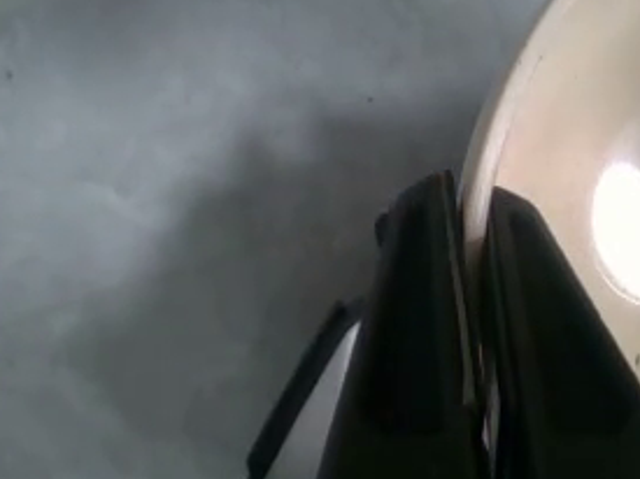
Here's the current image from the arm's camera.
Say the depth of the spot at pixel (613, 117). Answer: By my estimate, the spot at pixel (613, 117) is 15.8cm from the camera.
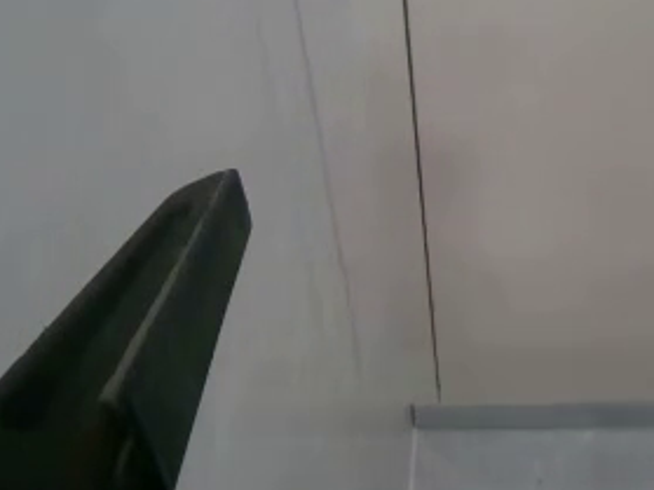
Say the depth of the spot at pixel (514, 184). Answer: By my estimate, the spot at pixel (514, 184) is 57.3cm from the camera.
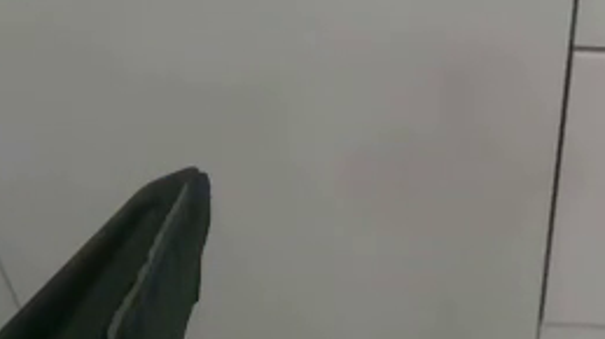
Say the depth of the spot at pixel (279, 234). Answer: By my estimate, the spot at pixel (279, 234) is 49.3cm from the camera.
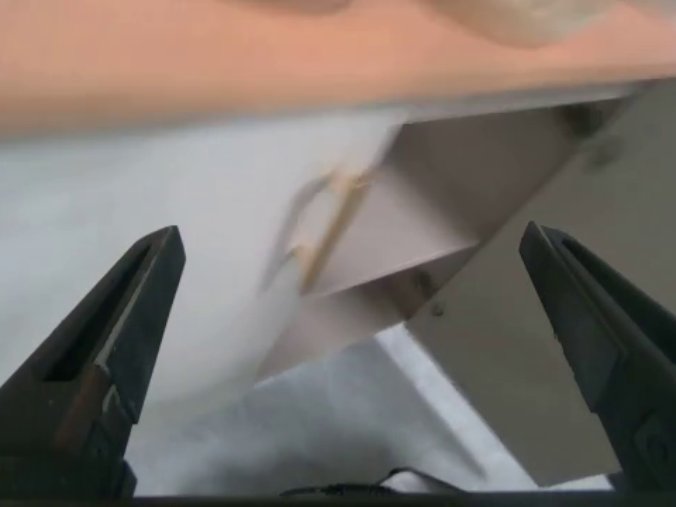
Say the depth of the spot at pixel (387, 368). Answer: By my estimate, the spot at pixel (387, 368) is 102.4cm from the camera.
